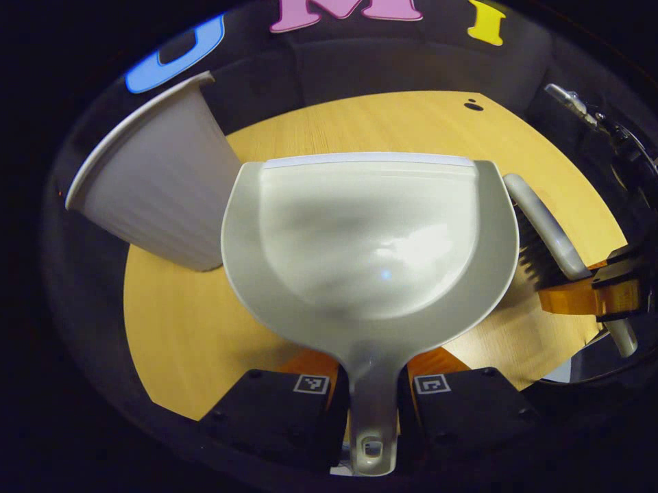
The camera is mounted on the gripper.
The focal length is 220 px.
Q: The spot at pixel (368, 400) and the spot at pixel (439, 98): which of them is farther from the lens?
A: the spot at pixel (439, 98)
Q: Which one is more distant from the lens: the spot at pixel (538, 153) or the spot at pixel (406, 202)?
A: the spot at pixel (538, 153)
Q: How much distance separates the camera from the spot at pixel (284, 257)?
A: 157 mm
